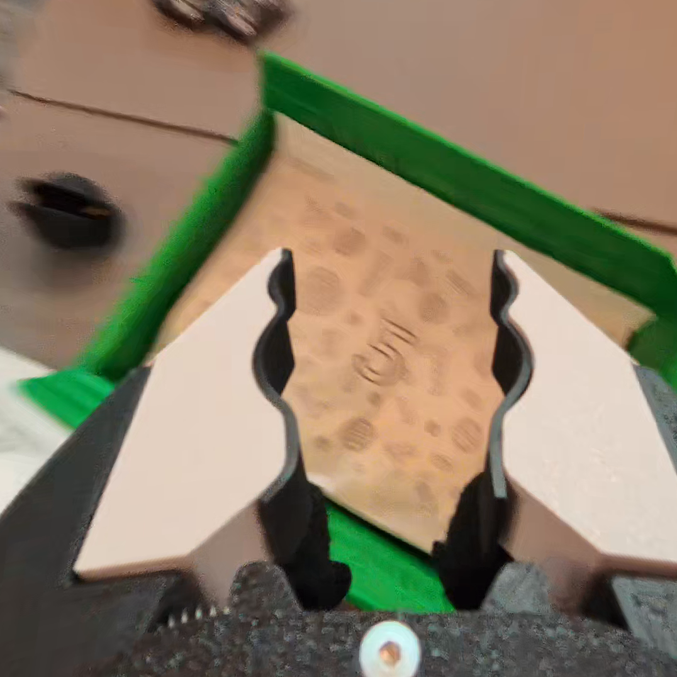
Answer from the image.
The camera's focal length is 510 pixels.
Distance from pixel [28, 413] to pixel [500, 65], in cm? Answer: 37.2 cm
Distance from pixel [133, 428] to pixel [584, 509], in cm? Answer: 6.8 cm
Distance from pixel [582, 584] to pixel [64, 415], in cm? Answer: 24.6 cm
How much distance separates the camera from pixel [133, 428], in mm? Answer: 85 mm
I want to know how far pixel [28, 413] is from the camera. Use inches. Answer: 9.3 in
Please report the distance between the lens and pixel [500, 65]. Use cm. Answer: 36.1 cm
